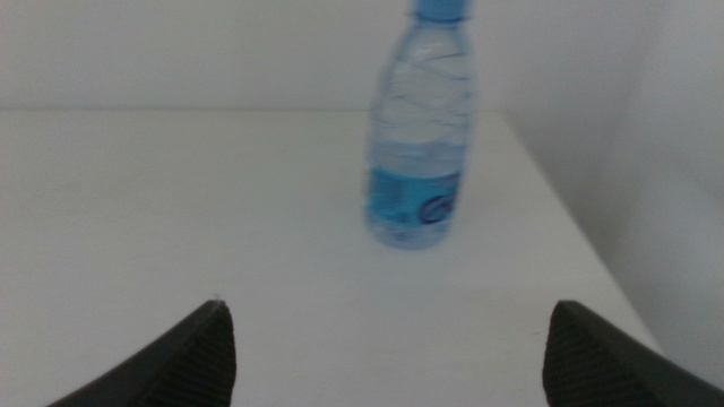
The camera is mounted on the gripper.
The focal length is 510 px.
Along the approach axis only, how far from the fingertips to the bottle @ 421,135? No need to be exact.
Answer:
20 centimeters
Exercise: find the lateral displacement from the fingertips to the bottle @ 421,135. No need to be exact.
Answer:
3 centimeters right
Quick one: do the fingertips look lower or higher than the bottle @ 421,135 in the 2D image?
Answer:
lower
